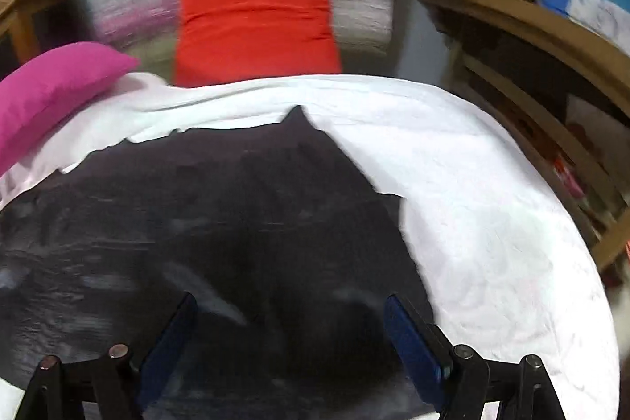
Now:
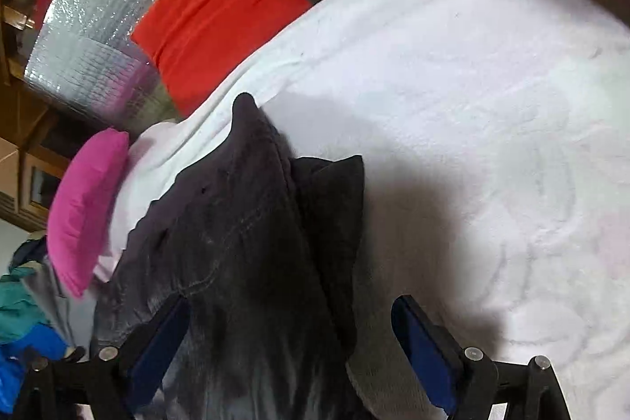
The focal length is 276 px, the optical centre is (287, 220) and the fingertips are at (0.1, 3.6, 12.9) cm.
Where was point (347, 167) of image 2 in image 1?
[385, 199]
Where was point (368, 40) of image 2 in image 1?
[397, 129]
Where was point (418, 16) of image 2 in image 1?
[435, 134]
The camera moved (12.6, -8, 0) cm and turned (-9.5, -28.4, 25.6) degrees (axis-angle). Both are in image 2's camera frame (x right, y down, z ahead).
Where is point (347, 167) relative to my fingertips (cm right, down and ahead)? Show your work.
Same point in image 1: (385, 199)
Lens distortion: small
Corrected for the turn = (385, 199) rotated by (9.5, 28.4, -25.6) degrees = (554, 36)
Disparity in x = 554 - 347 = 207 px
Pixels from centre = 554 - 287 = 267 px
Depth = (focal length · move right - pixels from centre · move ahead) / disparity = (276 · 12.6 - 267 · 0) / 207 = (3477.6 - 0) / 207 = 3477.6 / 207 = 16.8 cm
Right of the camera ≈ 3.8 cm
Down from the camera ≈ -3.4 cm
From the fingertips = (right, down, depth) - fingertips = (3.8, -3.4, 16.8) - (0.1, 3.6, 12.9) = (3.7, -7.0, 3.9) cm
If I closed now, would that point be between the fingertips? no
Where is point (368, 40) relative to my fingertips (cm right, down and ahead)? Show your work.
Same point in image 1: (397, 129)
Lens distortion: significant, but it mostly cancels in the depth
Corrected for the turn = (397, 129) rotated by (9.5, 28.4, -25.6) degrees = (533, -75)
Disparity in x = 533 - 368 = 165 px
Pixels from centre = 533 - 287 = 246 px
Depth = (focal length · move right - pixels from centre · move ahead) / disparity = (276 · 12.6 - 246 · 0) / 165 = (3477.6 - 0) / 165 = 3477.6 / 165 = 21.1 cm
Right of the camera ≈ 7.7 cm
Down from the camera ≈ -17.1 cm
From the fingertips = (right, down, depth) - fingertips = (7.7, -17.1, 21.1) - (0.1, 3.6, 12.9) = (7.6, -20.7, 8.2) cm
If I closed now, would that point be between the fingertips? no
